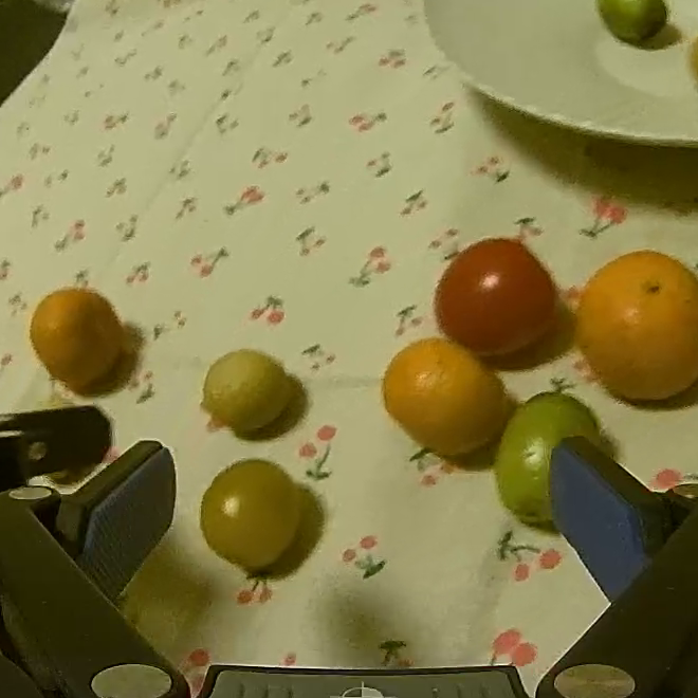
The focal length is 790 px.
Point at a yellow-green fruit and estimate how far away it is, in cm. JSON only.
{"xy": [251, 514], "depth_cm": 20.6}
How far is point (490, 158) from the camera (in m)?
0.30
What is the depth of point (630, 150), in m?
0.29
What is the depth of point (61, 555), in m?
0.08
